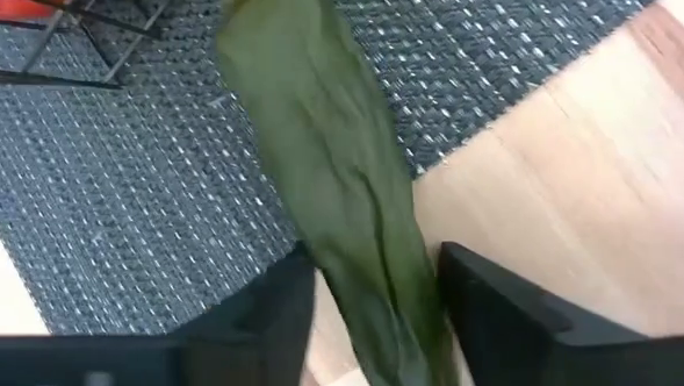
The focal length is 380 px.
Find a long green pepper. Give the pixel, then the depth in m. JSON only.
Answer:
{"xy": [329, 177], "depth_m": 0.104}

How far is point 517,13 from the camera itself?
0.099 m

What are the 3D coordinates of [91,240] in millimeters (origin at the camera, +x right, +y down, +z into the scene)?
(-104, 19, 156)

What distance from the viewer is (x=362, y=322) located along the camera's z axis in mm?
107

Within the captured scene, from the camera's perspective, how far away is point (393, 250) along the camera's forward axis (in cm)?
10.3

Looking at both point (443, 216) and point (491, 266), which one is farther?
point (443, 216)

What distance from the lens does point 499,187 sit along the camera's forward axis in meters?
0.104

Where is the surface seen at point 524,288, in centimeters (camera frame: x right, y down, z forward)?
(3.6, 1.9, 7.4)

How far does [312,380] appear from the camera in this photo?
12.6cm

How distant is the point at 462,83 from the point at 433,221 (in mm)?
40

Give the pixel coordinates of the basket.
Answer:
[56,16]

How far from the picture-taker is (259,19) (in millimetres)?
104

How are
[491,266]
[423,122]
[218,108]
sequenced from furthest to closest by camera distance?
[218,108] → [423,122] → [491,266]

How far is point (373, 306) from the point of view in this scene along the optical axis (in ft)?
0.346

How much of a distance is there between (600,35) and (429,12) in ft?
0.145

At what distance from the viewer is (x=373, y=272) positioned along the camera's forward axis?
0.104 metres

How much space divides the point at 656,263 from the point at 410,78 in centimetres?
8.0

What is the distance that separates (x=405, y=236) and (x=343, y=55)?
0.053 metres

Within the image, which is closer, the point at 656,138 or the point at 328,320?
the point at 656,138
